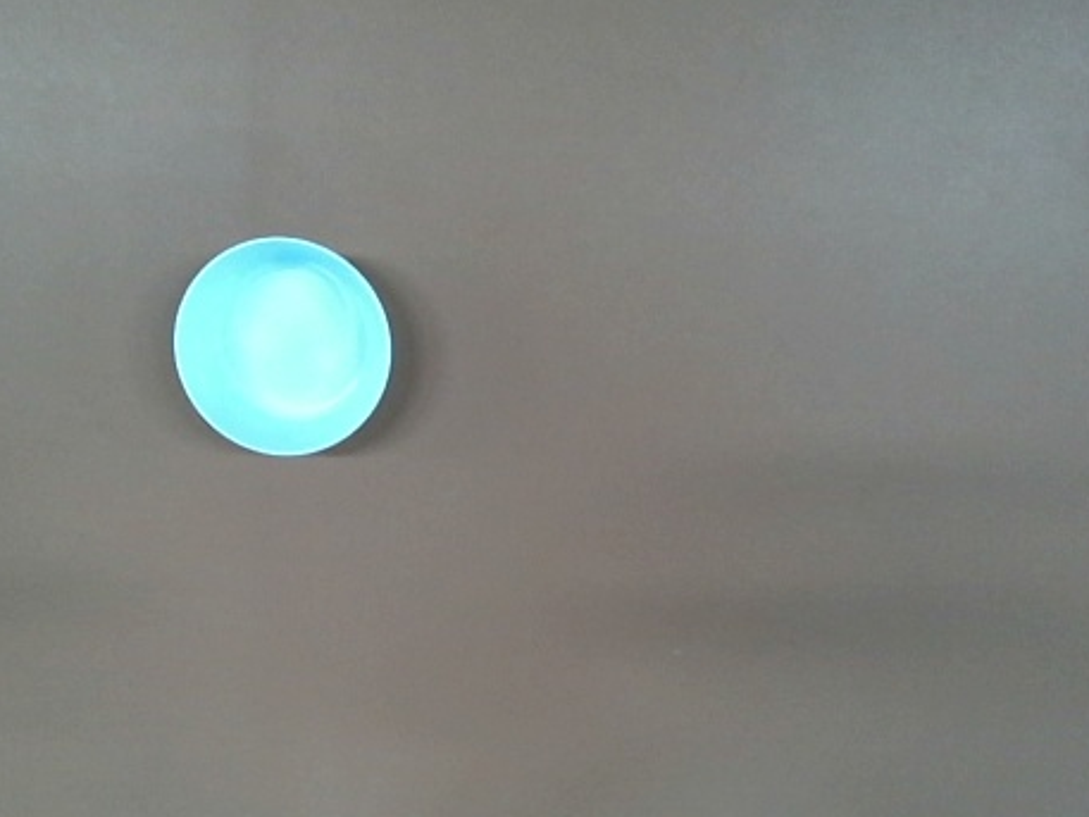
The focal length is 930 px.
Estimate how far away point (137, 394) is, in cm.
56.1
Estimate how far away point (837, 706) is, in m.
0.613
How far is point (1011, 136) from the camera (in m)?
0.510
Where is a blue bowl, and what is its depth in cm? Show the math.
Position in the image: (282, 337)
Edge pixels: (175, 346), (389, 346)
Apparent span = 389 - 175 = 214 px
Real span ≈ 11.9 cm
Distance from the camera = focal length * real span / apparent span = 930 * 11.9 / 214 = 51.7 cm
